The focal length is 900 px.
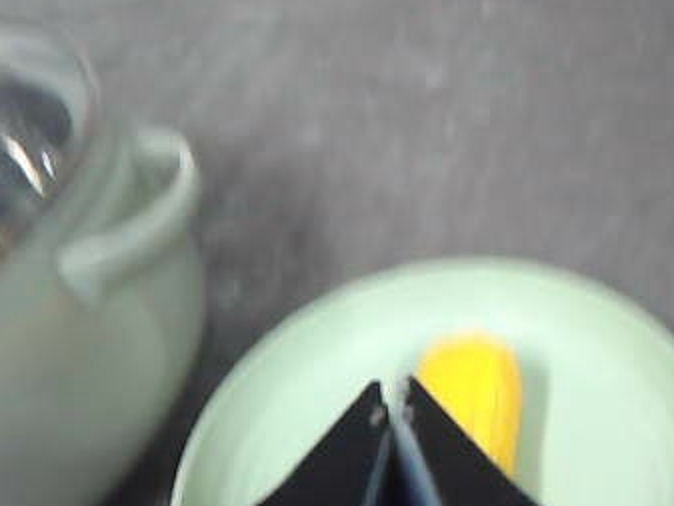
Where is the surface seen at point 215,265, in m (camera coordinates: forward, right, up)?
(0.484, -0.065, -0.006)

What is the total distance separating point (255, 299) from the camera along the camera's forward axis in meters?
0.458

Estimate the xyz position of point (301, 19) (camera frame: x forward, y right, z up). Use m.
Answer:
(0.664, -0.026, 0.173)

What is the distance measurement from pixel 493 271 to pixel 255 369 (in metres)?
0.111

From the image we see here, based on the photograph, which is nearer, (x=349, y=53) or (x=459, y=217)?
(x=459, y=217)

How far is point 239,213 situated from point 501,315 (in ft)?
0.601

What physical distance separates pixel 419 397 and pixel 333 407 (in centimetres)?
26.9

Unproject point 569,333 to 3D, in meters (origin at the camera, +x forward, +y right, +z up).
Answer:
(0.373, 0.097, -0.034)

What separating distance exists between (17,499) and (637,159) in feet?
1.074

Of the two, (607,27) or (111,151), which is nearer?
(111,151)

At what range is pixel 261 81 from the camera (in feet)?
2.008

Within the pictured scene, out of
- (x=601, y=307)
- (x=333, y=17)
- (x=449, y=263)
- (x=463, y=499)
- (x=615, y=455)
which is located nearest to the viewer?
(x=463, y=499)

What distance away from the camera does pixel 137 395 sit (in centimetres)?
36.1

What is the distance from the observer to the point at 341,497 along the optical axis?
0.094m

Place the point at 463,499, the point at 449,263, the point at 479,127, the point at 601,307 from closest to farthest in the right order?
the point at 463,499 → the point at 601,307 → the point at 449,263 → the point at 479,127

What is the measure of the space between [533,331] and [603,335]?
31 mm

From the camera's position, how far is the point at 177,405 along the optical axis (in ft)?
1.372

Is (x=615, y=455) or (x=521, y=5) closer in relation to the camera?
(x=615, y=455)

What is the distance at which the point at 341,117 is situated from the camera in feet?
1.828

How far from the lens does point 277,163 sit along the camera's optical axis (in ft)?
1.767

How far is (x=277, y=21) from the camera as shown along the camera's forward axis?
0.671 metres

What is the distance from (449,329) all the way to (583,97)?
190 mm

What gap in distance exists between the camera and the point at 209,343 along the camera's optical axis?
0.443 meters
